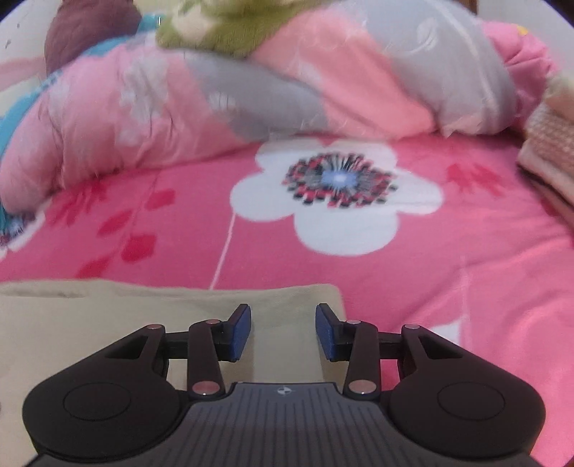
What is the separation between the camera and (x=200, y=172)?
1.167 ft

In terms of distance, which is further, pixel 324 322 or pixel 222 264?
pixel 222 264

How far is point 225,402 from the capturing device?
54 mm

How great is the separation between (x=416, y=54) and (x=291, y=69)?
0.567 feet

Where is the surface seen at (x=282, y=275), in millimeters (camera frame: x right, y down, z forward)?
(-2, 23, 213)

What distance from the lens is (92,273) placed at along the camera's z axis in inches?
9.27

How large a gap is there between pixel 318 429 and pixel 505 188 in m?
0.405

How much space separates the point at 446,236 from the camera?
22.4 cm

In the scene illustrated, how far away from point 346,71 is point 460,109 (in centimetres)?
19.4

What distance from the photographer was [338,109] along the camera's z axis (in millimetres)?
327

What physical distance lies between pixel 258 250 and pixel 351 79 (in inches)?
10.06

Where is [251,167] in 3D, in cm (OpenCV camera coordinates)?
(-4.4, -10.7, 35.2)

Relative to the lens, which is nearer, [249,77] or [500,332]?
[500,332]

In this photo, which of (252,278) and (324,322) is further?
(252,278)

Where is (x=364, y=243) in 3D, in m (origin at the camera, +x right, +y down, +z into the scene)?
(0.070, -0.003, 0.229)

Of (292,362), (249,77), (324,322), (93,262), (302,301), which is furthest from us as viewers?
(249,77)

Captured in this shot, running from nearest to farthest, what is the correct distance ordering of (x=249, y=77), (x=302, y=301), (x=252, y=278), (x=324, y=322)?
1. (x=324, y=322)
2. (x=302, y=301)
3. (x=252, y=278)
4. (x=249, y=77)

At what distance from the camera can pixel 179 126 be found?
0.343m

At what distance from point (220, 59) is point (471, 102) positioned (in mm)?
381

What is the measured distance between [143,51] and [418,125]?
459mm

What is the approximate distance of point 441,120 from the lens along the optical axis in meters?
0.340

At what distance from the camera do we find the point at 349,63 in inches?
10.99

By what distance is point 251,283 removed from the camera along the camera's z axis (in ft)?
0.690
